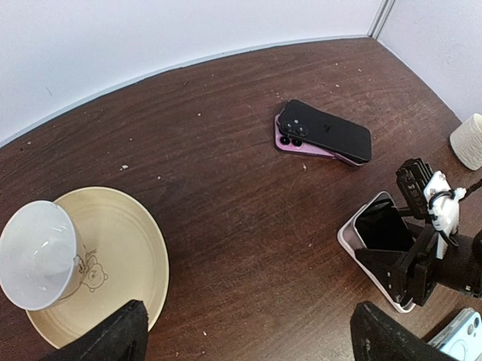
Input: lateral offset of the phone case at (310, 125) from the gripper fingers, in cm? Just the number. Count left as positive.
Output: -8.9
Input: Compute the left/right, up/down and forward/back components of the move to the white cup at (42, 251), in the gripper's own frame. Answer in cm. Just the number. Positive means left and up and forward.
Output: 24.4, -7.4, 10.9
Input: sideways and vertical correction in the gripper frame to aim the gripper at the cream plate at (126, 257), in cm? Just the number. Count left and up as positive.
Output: 14.2, -9.3
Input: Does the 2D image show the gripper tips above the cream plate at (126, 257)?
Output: no
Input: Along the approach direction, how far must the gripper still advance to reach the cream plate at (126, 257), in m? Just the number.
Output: 0.141
